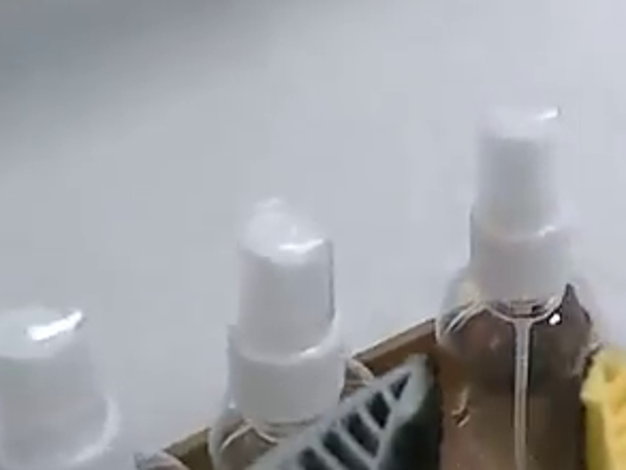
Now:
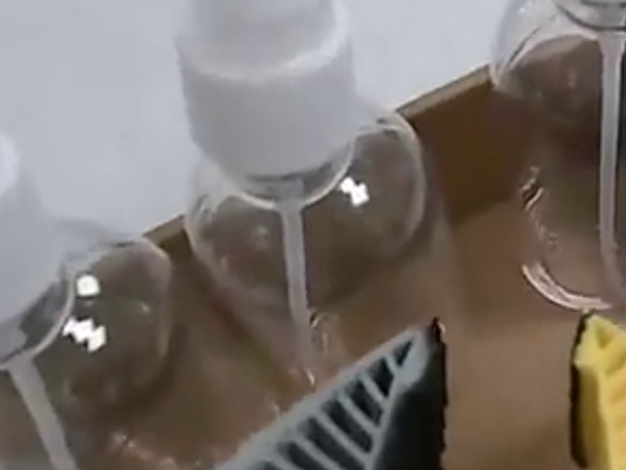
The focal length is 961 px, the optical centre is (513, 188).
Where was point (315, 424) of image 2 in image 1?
on the gripper
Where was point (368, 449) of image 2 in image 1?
on the gripper
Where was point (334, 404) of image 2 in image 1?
on the gripper
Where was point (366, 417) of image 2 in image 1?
on the gripper
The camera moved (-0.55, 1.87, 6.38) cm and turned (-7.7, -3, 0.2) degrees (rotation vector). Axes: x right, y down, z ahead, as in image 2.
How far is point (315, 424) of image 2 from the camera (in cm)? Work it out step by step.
Match in image 1: it moves with the camera, so can't triangulate
Depth ≈ 10.9 cm
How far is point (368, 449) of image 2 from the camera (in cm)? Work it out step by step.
Match in image 1: it moves with the camera, so can't triangulate
Depth ≈ 10.7 cm
